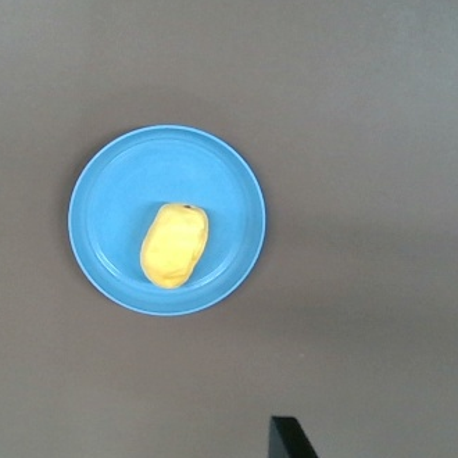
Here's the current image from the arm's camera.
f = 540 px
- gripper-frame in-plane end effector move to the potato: 0.03m to the right, 0.01m up
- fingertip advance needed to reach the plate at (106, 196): 0.39m
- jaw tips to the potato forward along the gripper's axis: 0.36m
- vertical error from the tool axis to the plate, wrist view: 0.05m up
